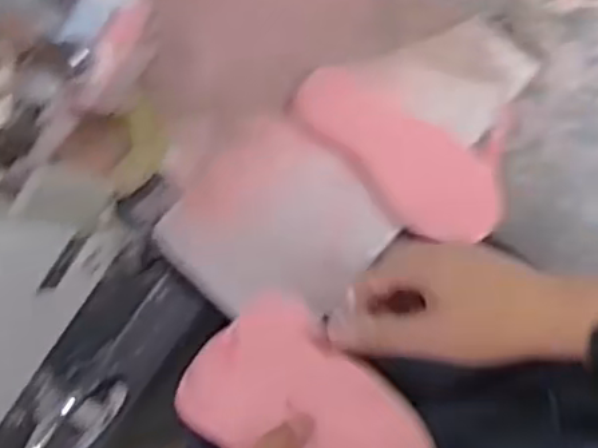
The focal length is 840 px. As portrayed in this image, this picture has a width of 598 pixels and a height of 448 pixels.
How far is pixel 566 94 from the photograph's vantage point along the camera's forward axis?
1.959 ft

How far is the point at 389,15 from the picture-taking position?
62.9 cm

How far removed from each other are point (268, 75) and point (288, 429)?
29.0 cm

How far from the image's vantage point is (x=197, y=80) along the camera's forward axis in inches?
26.18

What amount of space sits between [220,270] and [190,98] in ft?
0.45

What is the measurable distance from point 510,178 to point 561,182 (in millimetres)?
36

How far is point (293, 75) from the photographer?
64.6 centimetres

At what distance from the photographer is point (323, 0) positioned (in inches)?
25.36

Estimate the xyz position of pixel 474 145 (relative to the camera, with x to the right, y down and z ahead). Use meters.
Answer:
(0.129, -0.057, 0.608)

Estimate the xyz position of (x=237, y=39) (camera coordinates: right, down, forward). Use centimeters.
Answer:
(-4.6, -14.1, 65.9)

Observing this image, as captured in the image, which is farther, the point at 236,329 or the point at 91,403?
the point at 91,403

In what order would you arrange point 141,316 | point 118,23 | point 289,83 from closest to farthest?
1. point 118,23
2. point 289,83
3. point 141,316

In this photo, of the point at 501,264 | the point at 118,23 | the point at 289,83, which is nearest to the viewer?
the point at 501,264

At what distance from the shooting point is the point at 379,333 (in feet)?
1.54

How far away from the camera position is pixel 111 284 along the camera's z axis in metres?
0.66

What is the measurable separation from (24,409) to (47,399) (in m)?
0.02

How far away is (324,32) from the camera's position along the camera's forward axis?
2.101 feet

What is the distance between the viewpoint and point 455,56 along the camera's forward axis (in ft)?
2.02

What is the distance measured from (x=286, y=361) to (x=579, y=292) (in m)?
0.17

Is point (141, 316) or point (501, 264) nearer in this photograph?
point (501, 264)

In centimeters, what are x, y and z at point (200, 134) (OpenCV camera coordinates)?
(-7.6, -6.9, 66.5)

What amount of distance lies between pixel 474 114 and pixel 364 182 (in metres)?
0.09

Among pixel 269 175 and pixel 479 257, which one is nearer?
pixel 479 257
